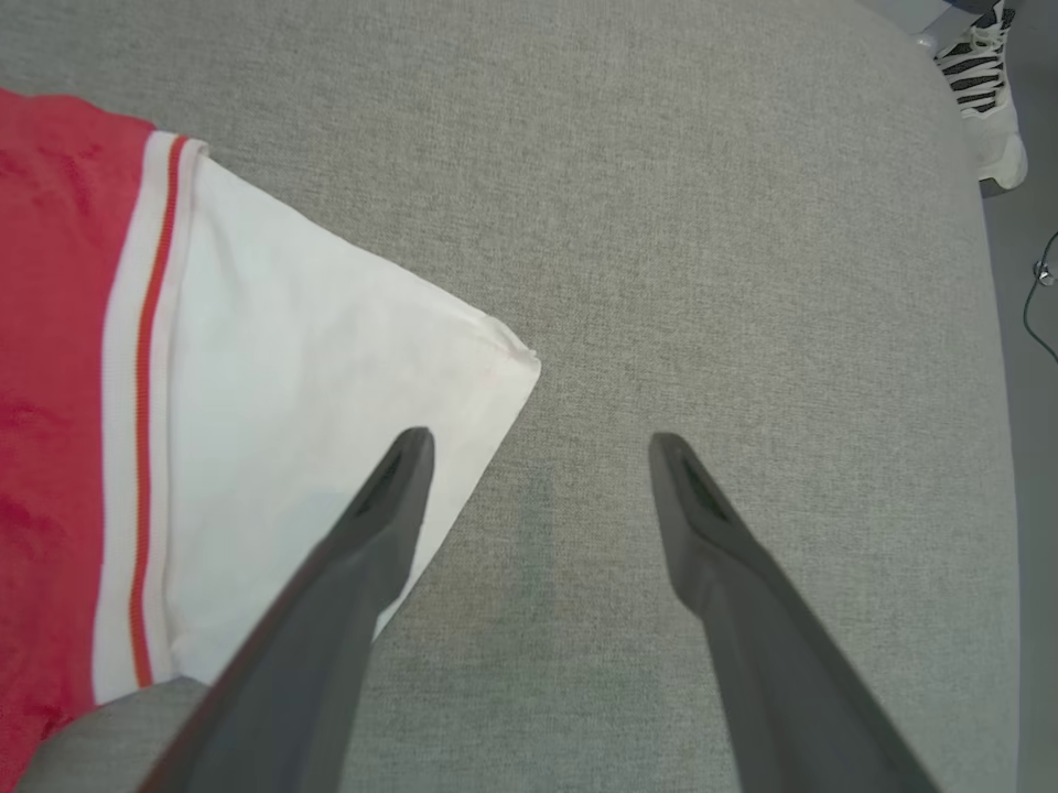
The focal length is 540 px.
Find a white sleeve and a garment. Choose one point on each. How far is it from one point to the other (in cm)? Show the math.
White sleeve: pixel (330, 354), depth ≈ 16.2 cm
Garment: pixel (105, 337), depth ≈ 14.5 cm
Offset in the image plane ≈ 5.6 cm
Depth offset = 16.2 - 14.5 = 1.7 cm
Distance = √(offset in the image plane² + depth offset²) = √(5.6² + 1.7²) = 5.9 cm
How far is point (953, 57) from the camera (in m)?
0.522
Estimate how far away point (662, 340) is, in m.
0.196
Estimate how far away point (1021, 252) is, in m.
0.724
